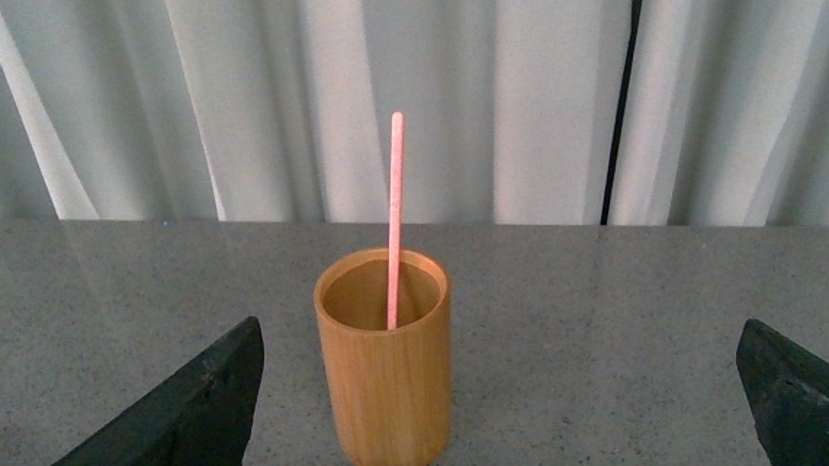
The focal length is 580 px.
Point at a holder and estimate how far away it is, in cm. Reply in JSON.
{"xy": [385, 395], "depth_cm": 33.7}
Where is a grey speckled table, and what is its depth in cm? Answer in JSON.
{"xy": [630, 428], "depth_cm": 41.0}
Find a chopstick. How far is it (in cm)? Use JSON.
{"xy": [394, 211], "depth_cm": 36.9}
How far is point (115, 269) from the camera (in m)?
0.586
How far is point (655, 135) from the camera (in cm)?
58.5
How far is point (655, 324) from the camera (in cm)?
50.5
